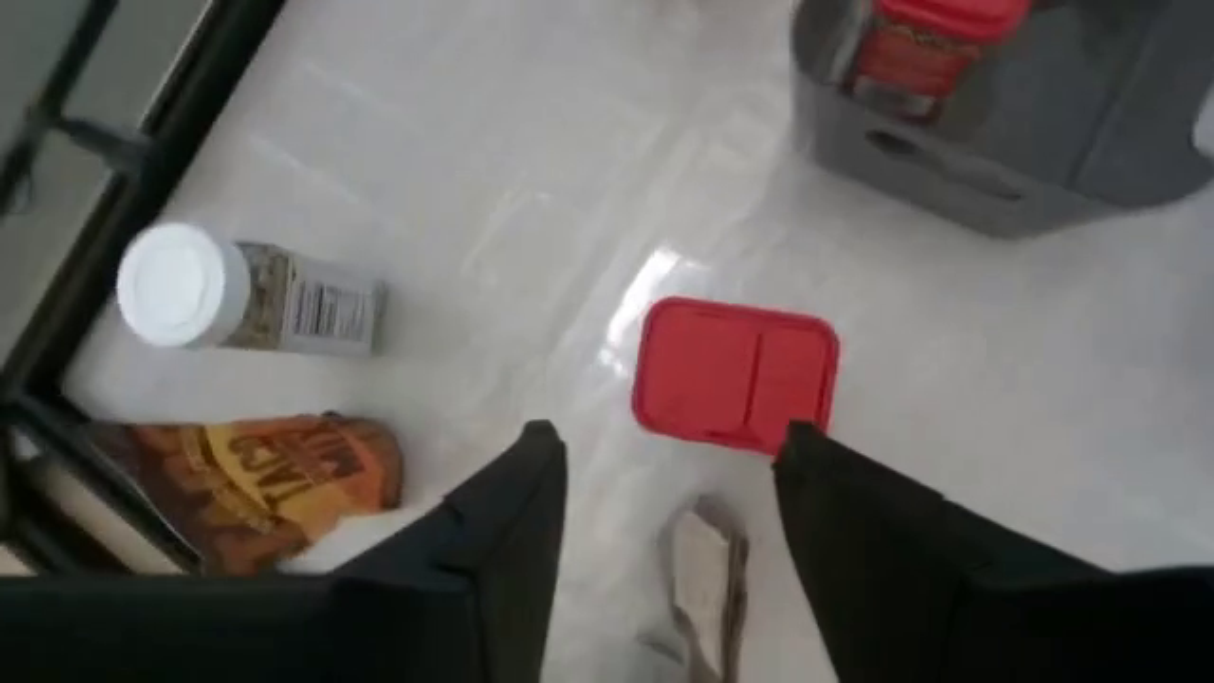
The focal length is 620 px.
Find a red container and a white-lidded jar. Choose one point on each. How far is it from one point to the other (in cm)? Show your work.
Red container: at (735, 370), depth ≈ 20.0 cm
White-lidded jar: at (230, 293), depth ≈ 22.2 cm
Gap in the image plane ≈ 18.1 cm
Depth gap = 22.2 − 20.0 = 2.2 cm
Distance = √(gap in the image plane² + depth gap²) = √(18.1² + 2.2²) = 18.2 cm
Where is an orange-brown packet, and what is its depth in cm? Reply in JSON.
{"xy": [249, 482], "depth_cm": 24.0}
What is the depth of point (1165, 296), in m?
0.244
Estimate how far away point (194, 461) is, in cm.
22.9
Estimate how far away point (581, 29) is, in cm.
28.1
